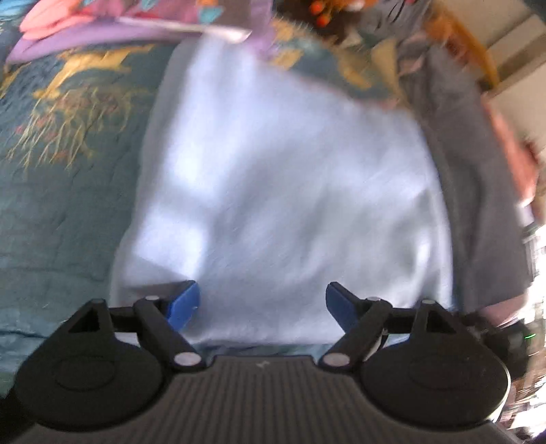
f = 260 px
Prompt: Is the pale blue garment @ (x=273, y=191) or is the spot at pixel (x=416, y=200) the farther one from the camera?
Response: spot at pixel (x=416, y=200)

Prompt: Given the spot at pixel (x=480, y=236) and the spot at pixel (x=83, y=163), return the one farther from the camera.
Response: spot at pixel (x=480, y=236)

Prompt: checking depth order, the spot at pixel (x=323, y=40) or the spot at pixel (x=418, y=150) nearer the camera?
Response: spot at pixel (x=418, y=150)

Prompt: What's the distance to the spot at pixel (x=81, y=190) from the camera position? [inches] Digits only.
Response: 6.7

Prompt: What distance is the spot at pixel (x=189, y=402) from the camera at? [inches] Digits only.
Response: 1.8

